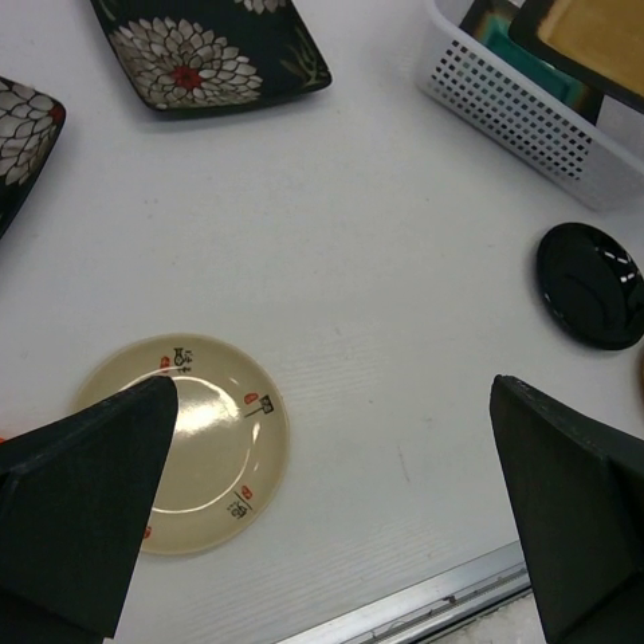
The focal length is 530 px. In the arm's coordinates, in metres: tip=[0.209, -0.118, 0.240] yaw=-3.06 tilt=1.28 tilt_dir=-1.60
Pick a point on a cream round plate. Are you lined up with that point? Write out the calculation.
Cream round plate: at (228, 455)
Where the gripper would land if lowered straight down: (225, 476)
Error right in the image ~ 0.001 m
Error up in the image ~ 0.015 m
Image right, in the arm's axes = (cos(yaw), sin(yaw)) = (cos(-3.06), sin(-3.06)) = (-0.997, -0.082)
Image up, in the arm's axes = (-sin(yaw), cos(yaw)) = (0.082, -0.997)
Move = error right * image right + error up * image up = 0.001 * (-0.997, -0.082) + 0.015 * (0.082, -0.997) = (0.000, -0.015) m
Goal = tip + move = (0.209, -0.118) + (0.000, -0.015) = (0.209, -0.133) m
Length of the move = sqrt(0.000**2 + (-0.015)**2) = 0.015 m
Lined up (within 0.02 m)? 0.015 < 0.02, so yes
